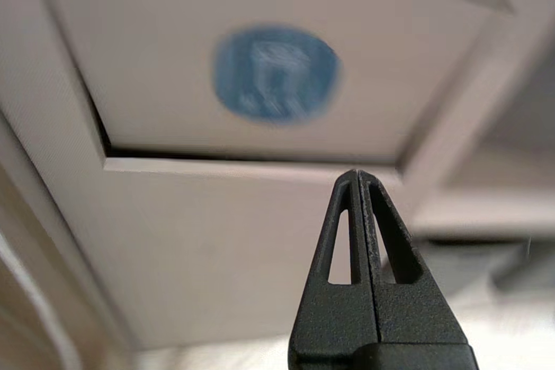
(1) Find the distance between the blue oval sticker at (275,74) and the camera. Use m. Use a full sentence.
Solution: The blue oval sticker at (275,74) sits 0.273 m from the camera.
(2) What gripper opening do I need for the blue oval sticker at (275,74) (m)? Use a full sentence.
Solution: The width of the blue oval sticker at (275,74) is 0.097 m.
